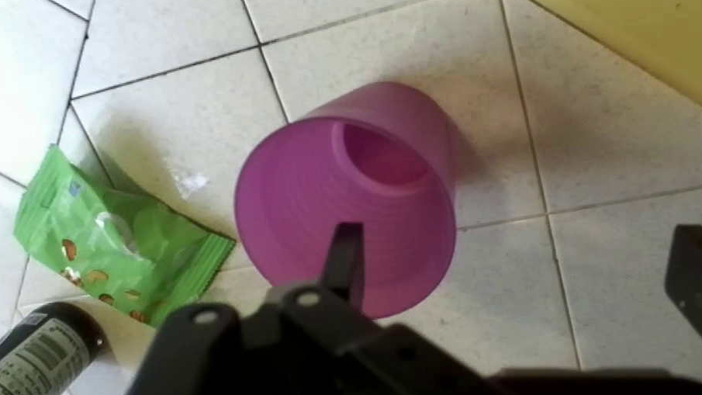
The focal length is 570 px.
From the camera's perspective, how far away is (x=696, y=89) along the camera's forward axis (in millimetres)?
218

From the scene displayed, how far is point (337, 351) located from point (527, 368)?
0.779 ft

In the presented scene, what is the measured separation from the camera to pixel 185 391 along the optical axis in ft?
0.303

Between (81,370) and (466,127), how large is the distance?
0.883 feet

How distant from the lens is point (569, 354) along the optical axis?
29.3 centimetres

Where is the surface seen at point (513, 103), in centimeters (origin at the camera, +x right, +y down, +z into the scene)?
(7.1, -4.1, 24.3)

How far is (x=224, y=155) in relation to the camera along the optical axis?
0.291 metres

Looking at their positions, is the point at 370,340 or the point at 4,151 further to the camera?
the point at 4,151

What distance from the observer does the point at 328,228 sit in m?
0.230

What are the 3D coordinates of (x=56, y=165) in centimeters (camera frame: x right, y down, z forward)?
(-14.2, -1.6, 29.3)

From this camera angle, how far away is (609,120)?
235mm

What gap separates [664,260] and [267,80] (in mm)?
204

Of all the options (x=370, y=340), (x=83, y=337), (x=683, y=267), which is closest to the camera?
(x=370, y=340)

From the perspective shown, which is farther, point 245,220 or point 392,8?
point 392,8

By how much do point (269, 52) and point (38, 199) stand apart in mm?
149

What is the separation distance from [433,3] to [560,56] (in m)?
0.057

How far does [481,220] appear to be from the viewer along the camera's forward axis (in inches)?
10.67

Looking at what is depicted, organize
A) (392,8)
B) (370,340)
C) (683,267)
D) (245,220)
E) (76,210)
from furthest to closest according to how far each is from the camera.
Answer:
(76,210), (392,8), (245,220), (683,267), (370,340)

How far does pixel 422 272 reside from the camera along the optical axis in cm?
20.0

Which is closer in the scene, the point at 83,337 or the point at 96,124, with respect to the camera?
the point at 96,124

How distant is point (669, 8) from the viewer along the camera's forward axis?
0.679 ft

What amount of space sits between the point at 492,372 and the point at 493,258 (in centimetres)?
7.4

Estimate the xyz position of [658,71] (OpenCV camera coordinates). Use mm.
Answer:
(125, -51, 219)
